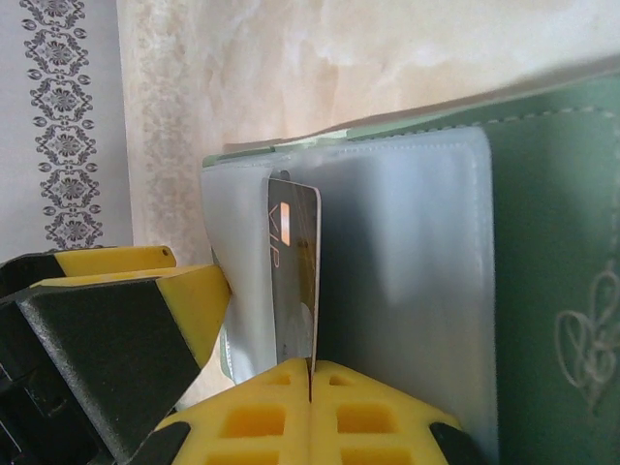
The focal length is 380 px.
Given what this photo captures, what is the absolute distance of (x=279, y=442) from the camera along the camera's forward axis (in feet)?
0.194

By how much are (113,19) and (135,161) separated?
0.238 m

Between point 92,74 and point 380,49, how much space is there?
0.569m

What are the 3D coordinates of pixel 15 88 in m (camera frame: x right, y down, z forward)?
(-0.378, -0.190, 0.484)

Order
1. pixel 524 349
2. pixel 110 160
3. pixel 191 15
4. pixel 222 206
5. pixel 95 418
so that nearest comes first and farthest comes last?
1. pixel 524 349
2. pixel 95 418
3. pixel 222 206
4. pixel 191 15
5. pixel 110 160

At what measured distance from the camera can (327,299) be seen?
108 mm

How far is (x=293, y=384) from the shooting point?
0.078m

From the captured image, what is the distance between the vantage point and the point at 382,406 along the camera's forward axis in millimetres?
70

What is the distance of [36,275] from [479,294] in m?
0.222

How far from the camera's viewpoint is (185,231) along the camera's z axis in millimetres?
260

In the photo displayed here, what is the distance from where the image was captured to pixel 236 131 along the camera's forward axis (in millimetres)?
165

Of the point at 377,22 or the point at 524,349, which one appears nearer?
the point at 524,349

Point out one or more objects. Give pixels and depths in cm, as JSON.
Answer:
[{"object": "black card", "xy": [294, 280], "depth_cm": 11.5}, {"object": "open holder", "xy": [548, 223], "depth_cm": 5.7}]

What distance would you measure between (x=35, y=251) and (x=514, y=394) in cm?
61.4

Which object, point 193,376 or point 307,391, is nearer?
point 307,391

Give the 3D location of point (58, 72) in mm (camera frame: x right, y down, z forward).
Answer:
(-336, -220, 503)

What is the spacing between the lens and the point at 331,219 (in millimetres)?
101

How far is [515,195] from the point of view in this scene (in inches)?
2.39
